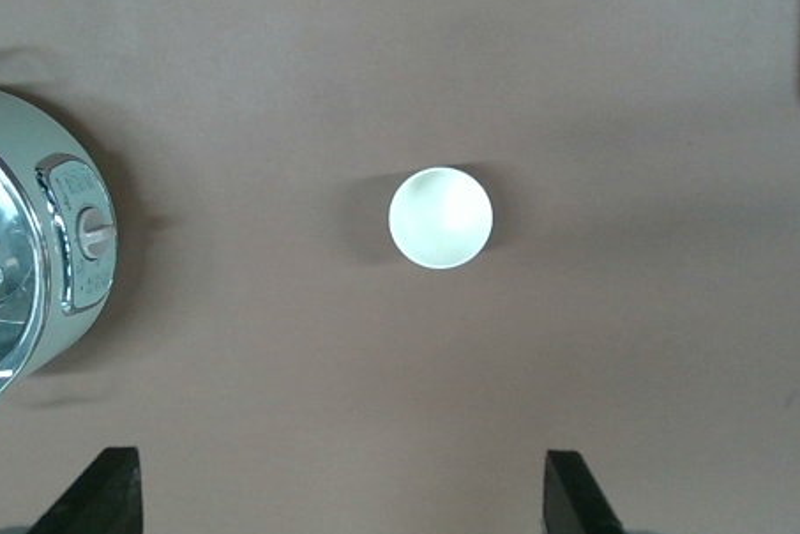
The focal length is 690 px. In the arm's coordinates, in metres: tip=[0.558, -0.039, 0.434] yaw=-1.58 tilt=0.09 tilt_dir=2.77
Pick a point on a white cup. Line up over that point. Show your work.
White cup: pixel (440, 216)
Where the gripper would land: (386, 229)
Gap right in the picture: about 0.041 m
Gap up in the picture: about 0.008 m
Picture right, in the arm's axes = (cos(yaw), sin(yaw)) = (cos(-1.58), sin(-1.58)) = (-0.009, -1.000)
Picture up, in the arm's axes = (-sin(yaw), cos(yaw)) = (1.000, -0.009)
Move = gap right * picture right + gap up * picture up = 0.041 * (-0.009, -1.000) + 0.008 * (1.000, -0.009) = (0.008, -0.041) m
Target = tip + move = (0.558, -0.039) + (0.008, -0.041) = (0.566, -0.080) m
Distance to move = sqrt(0.008^2 + (-0.041)^2) = 0.042 m
Already lined up (within 0.02 m)? 0.042 >= 0.02, so no
